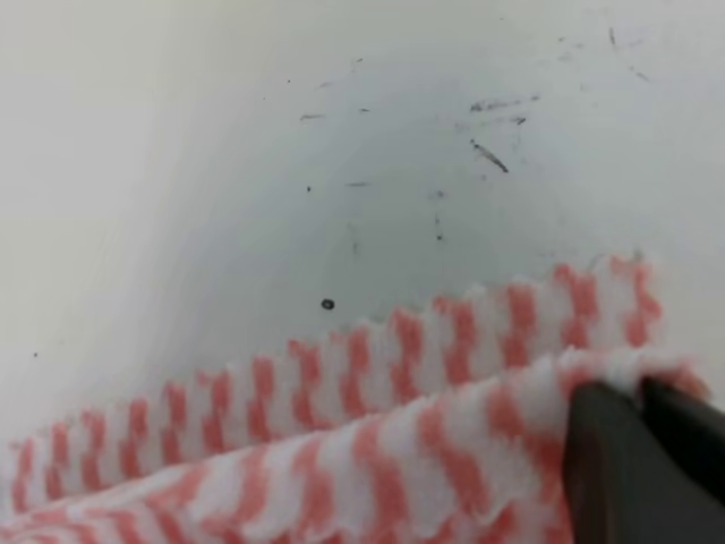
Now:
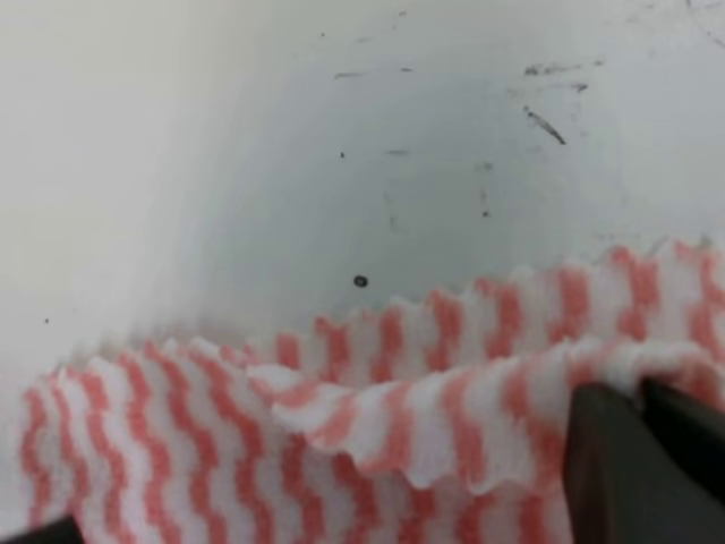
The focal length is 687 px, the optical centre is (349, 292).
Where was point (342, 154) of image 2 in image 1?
[309, 188]
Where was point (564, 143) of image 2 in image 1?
[507, 171]
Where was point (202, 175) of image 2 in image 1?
[180, 211]
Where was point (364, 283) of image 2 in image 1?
[331, 306]
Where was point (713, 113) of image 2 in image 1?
[638, 140]
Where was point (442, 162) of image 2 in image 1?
[398, 192]
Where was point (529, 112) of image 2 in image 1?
[475, 145]
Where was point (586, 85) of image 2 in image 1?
[524, 118]
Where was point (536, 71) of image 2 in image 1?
[480, 108]
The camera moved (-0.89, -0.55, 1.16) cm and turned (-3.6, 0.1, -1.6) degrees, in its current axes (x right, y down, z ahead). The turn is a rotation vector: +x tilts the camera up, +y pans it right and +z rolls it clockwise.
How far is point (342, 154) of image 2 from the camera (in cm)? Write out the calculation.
Match in image 1: (309, 188)
Lens distortion: small
Without the rotation = (309, 188) rotated by (3.6, -0.1, 1.6) degrees = (311, 142)
Disparity in x = 311 − 342 = -31 px
Pixels from centre = 311 − 349 = -38 px
Depth = (focal length × move right − pixels from centre × move ahead) / disparity = (687 × (-0.89) − (-38) × 1.16) / (-31) = (-611.43 − (-44.08)) / (-31) = -567.35 / (-31) = 18.3 cm
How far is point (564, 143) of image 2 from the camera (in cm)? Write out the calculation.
Match in image 1: (507, 171)
Lens distortion: small
Without the rotation = (507, 171) rotated by (3.6, -0.1, 1.6) degrees = (512, 131)
Disparity in x = 512 − 564 = -52 px
Pixels from centre = 512 − 349 = 163 px
Depth = (focal length × move right − pixels from centre × move ahead) / disparity = (687 × (-0.89) − 163 × 1.16) / (-52) = (-611.43 − 189.08) / (-52) = -800.51 / (-52) = 15.4 cm
